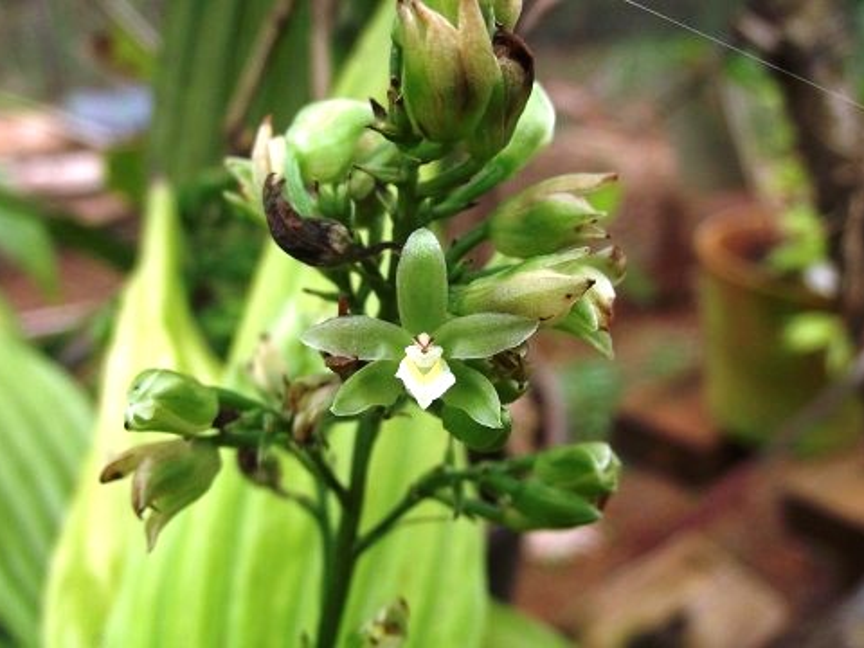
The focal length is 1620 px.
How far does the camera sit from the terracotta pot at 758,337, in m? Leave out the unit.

1.736

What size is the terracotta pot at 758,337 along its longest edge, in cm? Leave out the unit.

27.0

